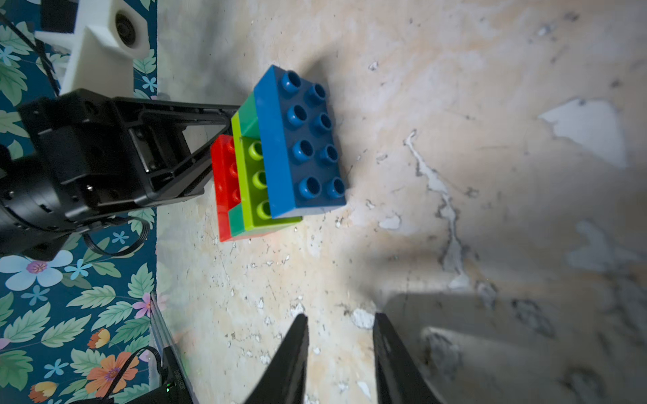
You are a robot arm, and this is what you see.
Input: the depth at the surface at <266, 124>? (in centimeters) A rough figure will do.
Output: 11
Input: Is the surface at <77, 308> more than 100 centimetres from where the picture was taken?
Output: no
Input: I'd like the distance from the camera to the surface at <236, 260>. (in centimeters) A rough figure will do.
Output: 21
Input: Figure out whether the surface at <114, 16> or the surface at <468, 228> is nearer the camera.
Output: surface at <468, 228>
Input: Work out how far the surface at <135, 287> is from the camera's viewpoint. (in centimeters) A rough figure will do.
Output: 57
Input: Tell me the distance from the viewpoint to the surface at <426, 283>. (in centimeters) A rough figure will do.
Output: 9
